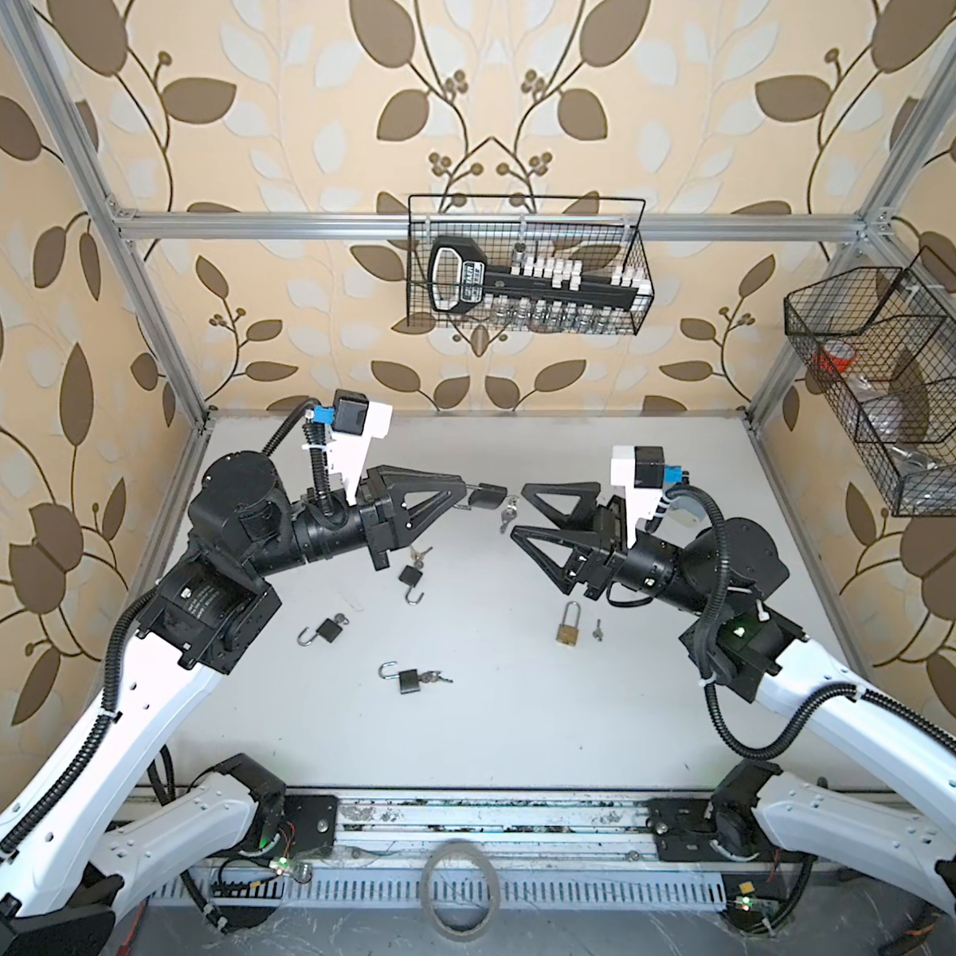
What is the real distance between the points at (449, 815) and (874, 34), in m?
1.151
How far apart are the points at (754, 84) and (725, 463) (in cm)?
63.7
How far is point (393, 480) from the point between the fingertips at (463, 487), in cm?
7.2
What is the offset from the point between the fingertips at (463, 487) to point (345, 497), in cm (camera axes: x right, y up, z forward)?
-10.2, -0.8, -5.1
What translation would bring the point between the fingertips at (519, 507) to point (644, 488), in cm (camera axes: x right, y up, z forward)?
10.3, 2.1, -6.3
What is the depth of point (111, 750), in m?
0.406
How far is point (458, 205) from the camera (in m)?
0.928
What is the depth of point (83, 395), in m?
0.918
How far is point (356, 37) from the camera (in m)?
0.763
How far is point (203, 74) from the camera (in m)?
0.797
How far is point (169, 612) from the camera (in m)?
0.454
